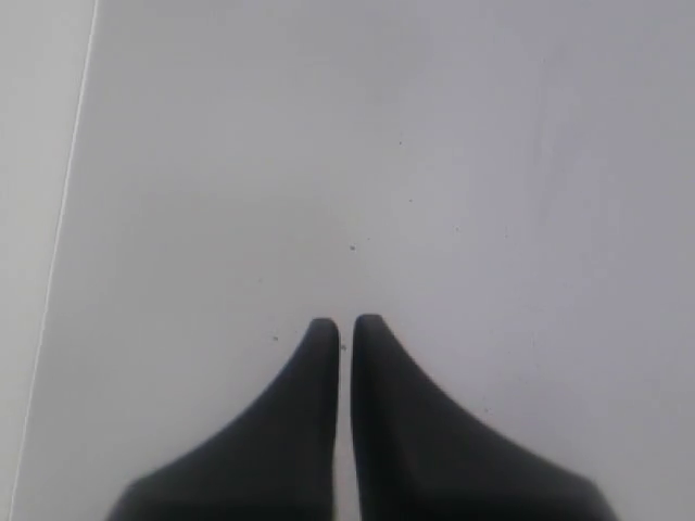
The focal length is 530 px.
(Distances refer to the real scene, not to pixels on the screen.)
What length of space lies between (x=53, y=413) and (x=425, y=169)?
602mm

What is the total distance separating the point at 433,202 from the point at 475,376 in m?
0.234

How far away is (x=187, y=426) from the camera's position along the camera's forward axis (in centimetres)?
71.7

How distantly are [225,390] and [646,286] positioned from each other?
56.9cm

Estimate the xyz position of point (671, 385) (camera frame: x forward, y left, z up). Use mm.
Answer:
(688, -415, -191)

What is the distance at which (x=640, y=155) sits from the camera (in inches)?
28.31

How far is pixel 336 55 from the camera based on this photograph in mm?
753

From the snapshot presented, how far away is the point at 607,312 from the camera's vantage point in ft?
2.291

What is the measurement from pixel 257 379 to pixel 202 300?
131 millimetres

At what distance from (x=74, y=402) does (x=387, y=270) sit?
45.9cm

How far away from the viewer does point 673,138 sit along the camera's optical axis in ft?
2.362

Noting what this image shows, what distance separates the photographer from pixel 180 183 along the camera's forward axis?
75.0cm

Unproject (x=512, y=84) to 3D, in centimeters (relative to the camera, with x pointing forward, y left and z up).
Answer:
(73.6, -22.8, 20.9)

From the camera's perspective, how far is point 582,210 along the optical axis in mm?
714

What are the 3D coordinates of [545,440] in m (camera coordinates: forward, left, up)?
(0.690, -0.256, -0.261)

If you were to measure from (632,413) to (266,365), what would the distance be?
0.475m

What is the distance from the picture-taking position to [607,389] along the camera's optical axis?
690 mm

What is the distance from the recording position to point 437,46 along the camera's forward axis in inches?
29.39
